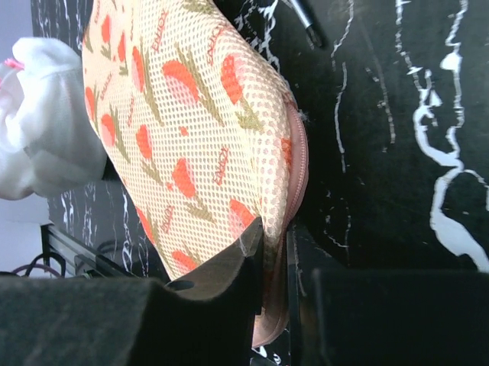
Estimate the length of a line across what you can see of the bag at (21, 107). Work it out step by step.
Actual size ≈ 14.5 cm
Opposite edges: (8, 59), (46, 196)
Apparent size = √((46 − 8)² + (196 − 59)²) = 142 px
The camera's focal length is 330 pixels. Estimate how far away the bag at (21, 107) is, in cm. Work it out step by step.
Distance = focal length × actual size / apparent size = 330 × 14.5 / 142 = 33.7 cm
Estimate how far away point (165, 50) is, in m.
0.174
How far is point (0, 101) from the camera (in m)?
0.310
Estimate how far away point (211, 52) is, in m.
0.148
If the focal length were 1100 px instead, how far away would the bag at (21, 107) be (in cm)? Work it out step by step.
Distance = focal length × actual size / apparent size = 1100 × 14.5 / 142 = 112.3 cm
